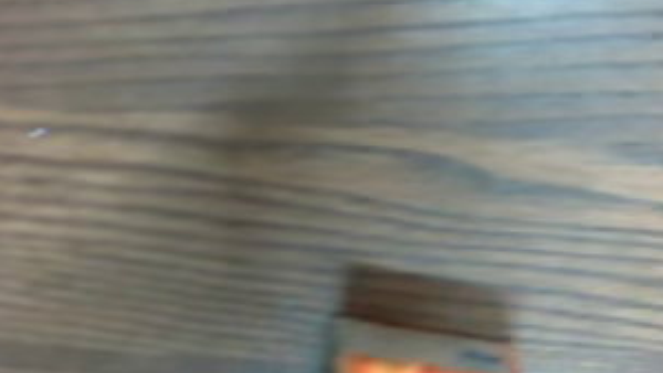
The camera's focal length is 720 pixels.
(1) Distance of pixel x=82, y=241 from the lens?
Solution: 8.4 in
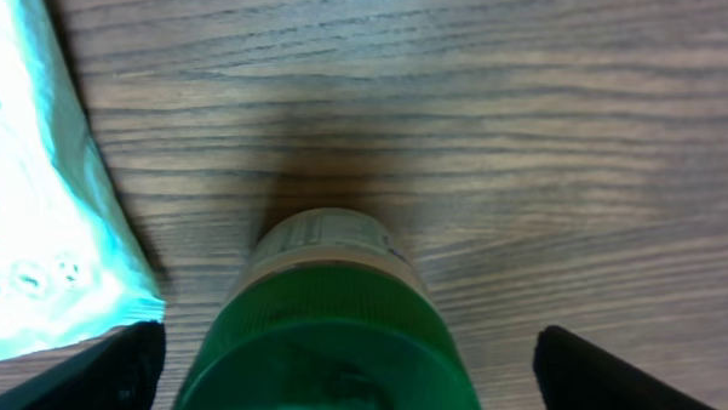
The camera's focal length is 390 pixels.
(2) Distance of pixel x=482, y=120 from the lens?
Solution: 5.9 in
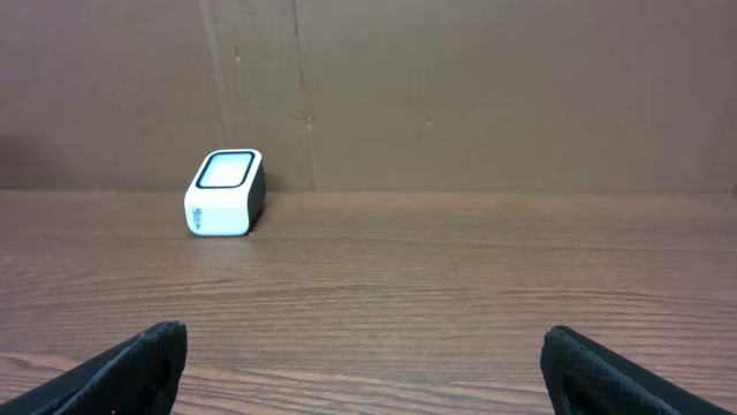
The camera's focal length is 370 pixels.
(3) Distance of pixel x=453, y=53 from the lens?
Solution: 20.9 in
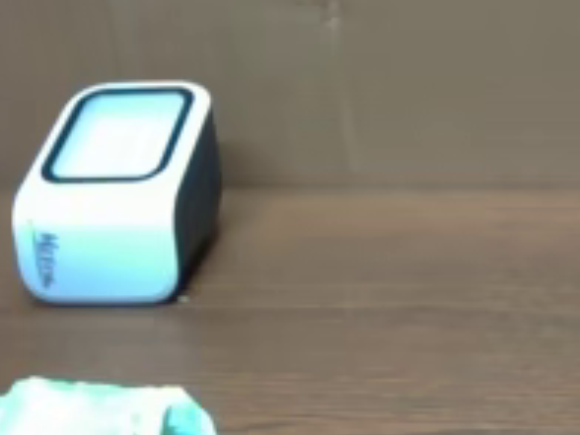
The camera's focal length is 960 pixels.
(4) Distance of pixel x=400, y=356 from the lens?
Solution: 18.1 in
